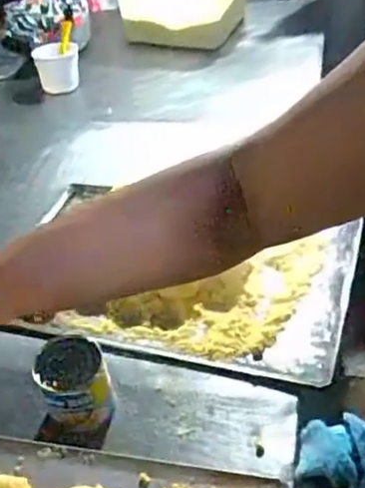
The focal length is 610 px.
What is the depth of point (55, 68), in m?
1.248
